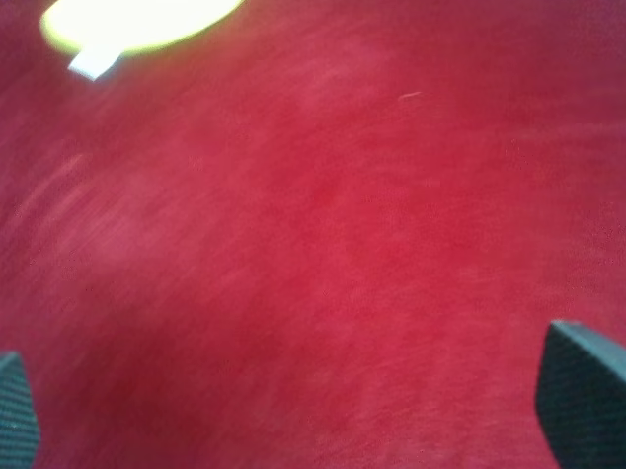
Give me the depth of point (297, 148).
(1) 36 in
(2) 17 in
(3) 4 in
(4) 8 in
Answer: 2
Is the gap between the camera and point (379, 245) smaller than 9 in?
(1) Yes
(2) No
Answer: 2
Please report the distance between the lens and point (291, 431).
(1) 43 in
(2) 24 in
(3) 14 in
Answer: 3
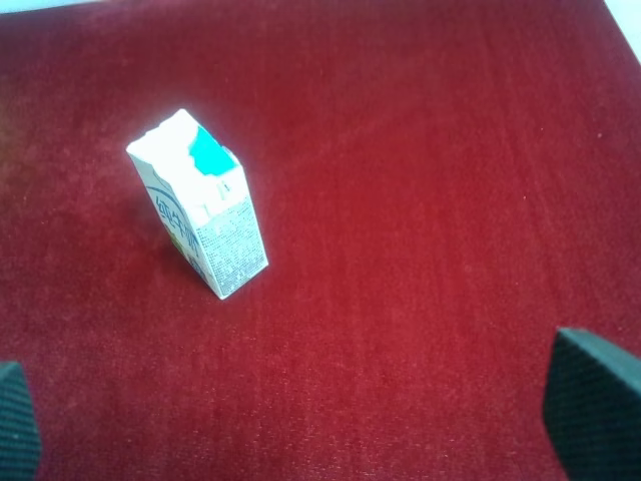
Give me the depth of point (171, 48).
(1) 12 in
(2) 22 in
(3) 39 in
(4) 69 in
Answer: 2
Is the gap between the camera and point (180, 279) smaller than 33 in?
(1) Yes
(2) No
Answer: 1
Please report the distance between the lens and point (430, 347).
(1) 15 in
(2) 8 in
Answer: 1
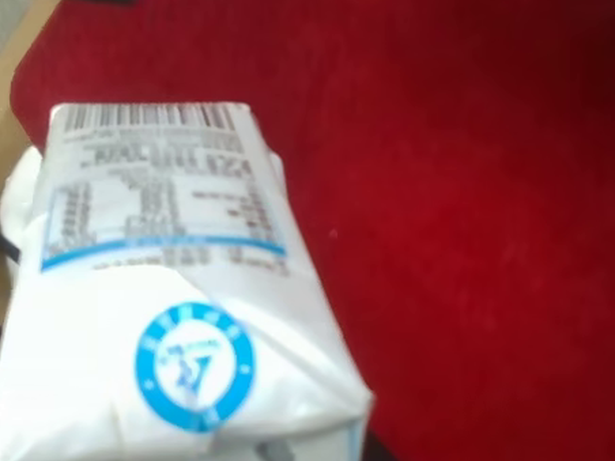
Give me the depth of point (468, 219).
(1) 15 in
(2) 8 in
Answer: 1
Is the gap between the camera and point (463, 439) smaller than 20 in?
(1) No
(2) Yes
Answer: 2
Please report the distance between the lens and point (493, 90).
(1) 65 in
(2) 16 in
(3) 32 in
Answer: 2
